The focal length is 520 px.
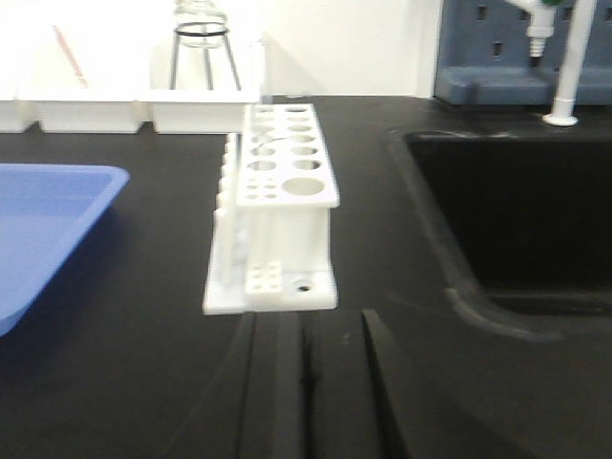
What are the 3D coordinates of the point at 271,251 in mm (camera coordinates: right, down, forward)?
(-26, 17, 405)

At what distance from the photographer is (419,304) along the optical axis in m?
0.41

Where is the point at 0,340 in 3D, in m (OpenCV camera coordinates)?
(-0.213, 0.077, 0.372)

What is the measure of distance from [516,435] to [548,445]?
17 millimetres

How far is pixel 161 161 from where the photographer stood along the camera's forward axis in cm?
65.5

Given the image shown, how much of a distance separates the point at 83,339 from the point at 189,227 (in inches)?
6.50

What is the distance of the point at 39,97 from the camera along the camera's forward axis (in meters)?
0.69

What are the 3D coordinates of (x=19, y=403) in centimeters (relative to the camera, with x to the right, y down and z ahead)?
(-17.3, 10.5, 32.4)

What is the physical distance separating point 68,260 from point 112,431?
0.20 meters

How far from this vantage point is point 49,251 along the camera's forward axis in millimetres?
471

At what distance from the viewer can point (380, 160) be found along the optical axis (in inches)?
26.21

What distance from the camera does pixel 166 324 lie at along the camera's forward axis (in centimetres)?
38.8

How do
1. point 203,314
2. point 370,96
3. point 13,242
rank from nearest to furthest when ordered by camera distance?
1. point 203,314
2. point 13,242
3. point 370,96

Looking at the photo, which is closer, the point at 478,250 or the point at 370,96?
the point at 478,250

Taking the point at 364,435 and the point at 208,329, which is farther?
the point at 208,329

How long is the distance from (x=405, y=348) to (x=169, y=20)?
0.72 meters

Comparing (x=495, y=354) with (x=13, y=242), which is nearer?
(x=495, y=354)

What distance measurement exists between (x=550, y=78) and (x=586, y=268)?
0.31 metres

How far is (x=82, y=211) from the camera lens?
536 mm

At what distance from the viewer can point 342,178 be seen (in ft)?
2.03

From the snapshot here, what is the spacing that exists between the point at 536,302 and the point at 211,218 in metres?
0.57

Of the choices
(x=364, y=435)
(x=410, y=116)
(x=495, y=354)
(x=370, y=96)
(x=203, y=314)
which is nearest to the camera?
(x=364, y=435)

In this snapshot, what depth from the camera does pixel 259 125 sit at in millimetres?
484
